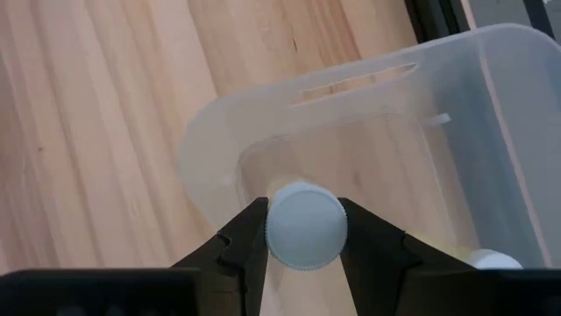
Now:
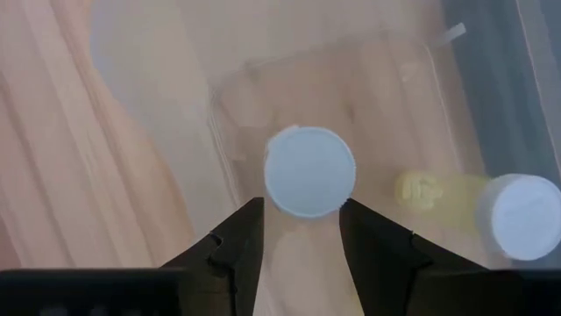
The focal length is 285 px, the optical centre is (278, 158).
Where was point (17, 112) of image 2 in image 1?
[78, 172]
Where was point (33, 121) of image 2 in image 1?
[90, 180]
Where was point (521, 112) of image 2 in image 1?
[502, 180]
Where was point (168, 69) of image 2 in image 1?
[205, 139]
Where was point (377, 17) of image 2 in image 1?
[378, 100]
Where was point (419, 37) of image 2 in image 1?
[414, 116]
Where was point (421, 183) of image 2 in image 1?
hidden
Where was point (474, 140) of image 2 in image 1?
[463, 204]
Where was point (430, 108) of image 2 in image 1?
[425, 175]
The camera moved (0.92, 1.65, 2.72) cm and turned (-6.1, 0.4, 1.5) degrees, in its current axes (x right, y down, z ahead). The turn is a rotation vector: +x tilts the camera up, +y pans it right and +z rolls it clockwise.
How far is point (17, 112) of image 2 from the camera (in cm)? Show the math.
Same point in image 1: (78, 172)
Lens distortion: small
Without the rotation = (78, 172) rotated by (6.1, -0.4, -1.5) degrees = (75, 147)
Shift in x = 75 - 17 = 58 px
Pixels from centre = 75 - 278 = -203 px
Depth = (focal length * move right - pixels from centre * move ahead) / shift = (285 * 0.92 - (-203) * 2.72) / 58 = (262.2 - (-552.16)) / 58 = 814.36 / 58 = 14.0 cm
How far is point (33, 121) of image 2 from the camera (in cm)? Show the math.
Same point in image 1: (90, 180)
Lens distortion: small
Without the rotation = (90, 180) rotated by (6.1, -0.4, -1.5) degrees = (88, 155)
Shift in x = 88 - 33 = 55 px
Pixels from centre = 88 - 278 = -190 px
Depth = (focal length * move right - pixels from centre * move ahead) / shift = (285 * 0.92 - (-190) * 2.72) / 55 = (262.2 - (-516.8)) / 55 = 779 / 55 = 14.2 cm
